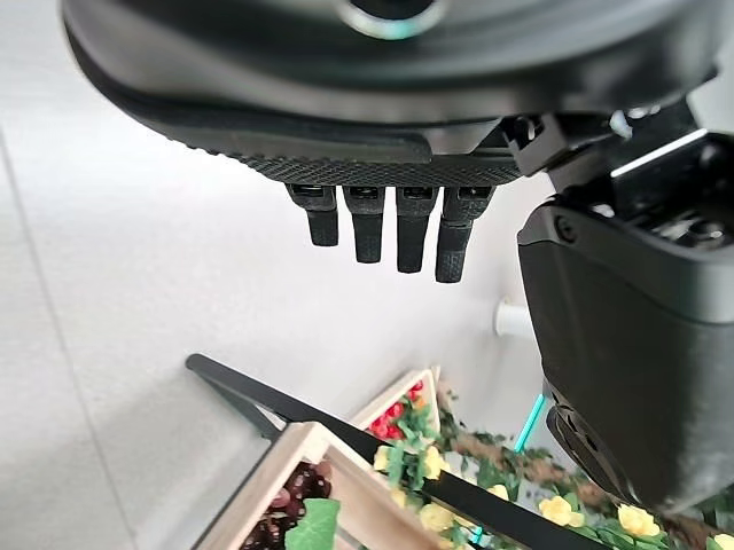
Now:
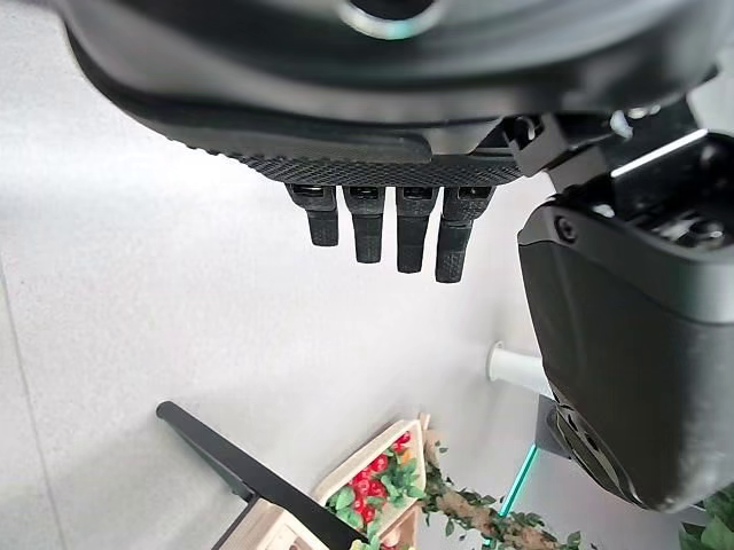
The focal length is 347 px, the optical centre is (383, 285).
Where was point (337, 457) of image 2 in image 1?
[355, 406]
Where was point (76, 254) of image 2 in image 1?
[94, 215]
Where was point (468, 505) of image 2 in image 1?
[481, 445]
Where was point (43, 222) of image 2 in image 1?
[59, 184]
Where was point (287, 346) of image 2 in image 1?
[300, 302]
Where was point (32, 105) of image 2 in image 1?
[36, 66]
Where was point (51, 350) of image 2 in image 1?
[82, 306]
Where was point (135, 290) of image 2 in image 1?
[153, 248]
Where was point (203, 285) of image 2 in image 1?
[216, 243]
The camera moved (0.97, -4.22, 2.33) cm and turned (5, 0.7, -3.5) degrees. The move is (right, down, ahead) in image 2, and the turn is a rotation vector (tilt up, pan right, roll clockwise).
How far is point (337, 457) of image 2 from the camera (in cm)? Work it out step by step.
Same point in image 1: (355, 406)
Lens distortion: small
Without the rotation = (355, 406) rotated by (-5, -0.7, 3.5) degrees = (341, 439)
Disparity in y = 439 - 457 = -18 px
Pixels from centre = 439 - 285 = 154 px
Depth = (focal length * move down - pixels from centre * move ahead) / disparity = (347 * (-4.22) - 154 * 2.33) / (-18) = (-1464.34 - 358.82) / (-18) = -1823.16 / (-18) = 101.3 cm
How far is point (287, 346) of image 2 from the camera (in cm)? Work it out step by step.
Same point in image 1: (300, 302)
Lens distortion: small
Without the rotation = (300, 302) rotated by (-5, -0.7, 3.5) degrees = (293, 327)
Disparity in y = 327 - 346 = -19 px
Pixels from centre = 327 - 285 = 42 px
Depth = (focal length * move down - pixels from centre * move ahead) / disparity = (347 * (-4.22) - 42 * 2.33) / (-19) = (-1464.34 - 97.86) / (-19) = -1562.2 / (-19) = 82.2 cm
